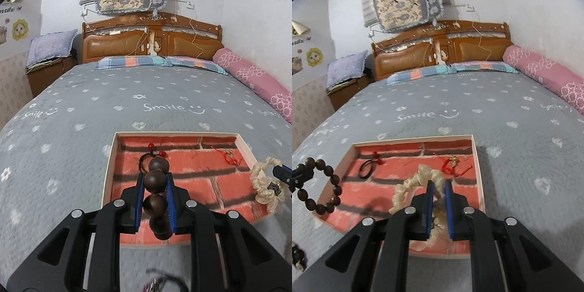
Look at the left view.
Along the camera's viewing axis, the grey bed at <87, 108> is fifty centimetres out.
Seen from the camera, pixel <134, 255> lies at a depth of sixteen centimetres.
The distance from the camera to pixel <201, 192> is twenty-four centimetres.
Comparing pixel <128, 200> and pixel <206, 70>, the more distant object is pixel <206, 70>.
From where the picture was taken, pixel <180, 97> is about fifty-seven centimetres away.
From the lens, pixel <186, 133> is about thirty-three centimetres away.
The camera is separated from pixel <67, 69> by one hundred twenty-two centimetres.
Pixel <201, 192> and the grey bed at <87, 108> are forty-eight centimetres apart.
